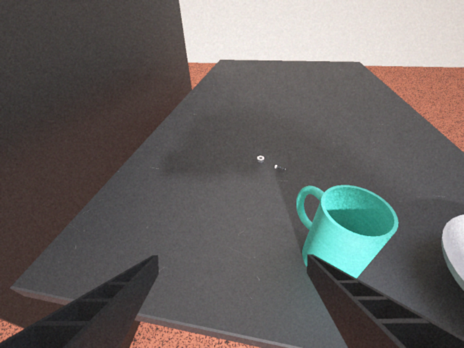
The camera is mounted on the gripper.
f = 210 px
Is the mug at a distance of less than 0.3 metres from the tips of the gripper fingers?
Yep.
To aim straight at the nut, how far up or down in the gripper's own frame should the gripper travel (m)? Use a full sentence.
Measured in the wrist cam image, the nut's vertical distance from the end effector's aim line is 0.053 metres up.
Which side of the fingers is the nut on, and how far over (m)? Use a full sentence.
The lateral offset of the nut from the gripper fingertips is 0.060 metres to the right.
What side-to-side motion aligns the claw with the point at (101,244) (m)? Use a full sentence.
The lateral shift required before the jaws line up with the point at (101,244) is 0.185 metres to the left.
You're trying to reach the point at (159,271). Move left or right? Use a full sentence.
Horizontally, the point at (159,271) is offset from the gripper to the left.
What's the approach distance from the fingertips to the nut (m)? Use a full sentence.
The forward distance from the fingertips along the gripper's axis to the nut is 0.332 metres.
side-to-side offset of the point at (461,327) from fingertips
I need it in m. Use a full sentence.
To be in line with the point at (461,327), the fingertips should slide 0.235 metres to the right.
